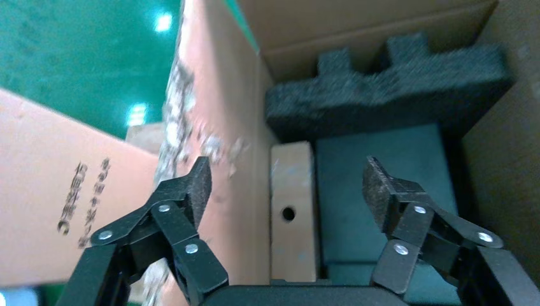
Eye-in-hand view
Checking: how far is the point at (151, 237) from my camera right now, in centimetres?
The camera is 10.3 cm from the point at (151, 237).
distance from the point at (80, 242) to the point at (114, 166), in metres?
~0.251 m
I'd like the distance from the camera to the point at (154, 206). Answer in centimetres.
Close to 11.3 cm.
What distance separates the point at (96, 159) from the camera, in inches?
About 33.3 in from the camera.
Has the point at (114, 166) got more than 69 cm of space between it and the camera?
Yes.
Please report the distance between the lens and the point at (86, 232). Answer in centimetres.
I'd estimate 80.4 cm.
